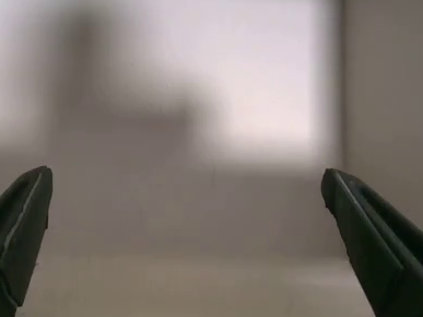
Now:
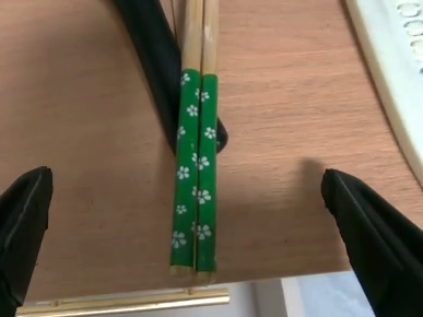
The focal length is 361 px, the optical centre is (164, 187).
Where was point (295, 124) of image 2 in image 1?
out of view
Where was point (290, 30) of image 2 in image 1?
out of view
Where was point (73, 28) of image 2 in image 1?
out of view
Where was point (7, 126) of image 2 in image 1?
out of view
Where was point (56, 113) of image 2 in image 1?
out of view
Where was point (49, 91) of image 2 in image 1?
out of view
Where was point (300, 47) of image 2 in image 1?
out of view
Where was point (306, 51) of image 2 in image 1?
out of view
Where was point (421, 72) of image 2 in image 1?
out of view
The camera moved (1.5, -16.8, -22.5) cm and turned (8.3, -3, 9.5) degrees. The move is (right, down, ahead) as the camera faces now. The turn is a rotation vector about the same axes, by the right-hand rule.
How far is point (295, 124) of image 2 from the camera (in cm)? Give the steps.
Same point in image 1: out of view, so can't triangulate
Depth by eye ≈ 15.1 cm
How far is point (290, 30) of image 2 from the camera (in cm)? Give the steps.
Same point in image 1: out of view, so can't triangulate
Depth by eye ≈ 16.4 cm
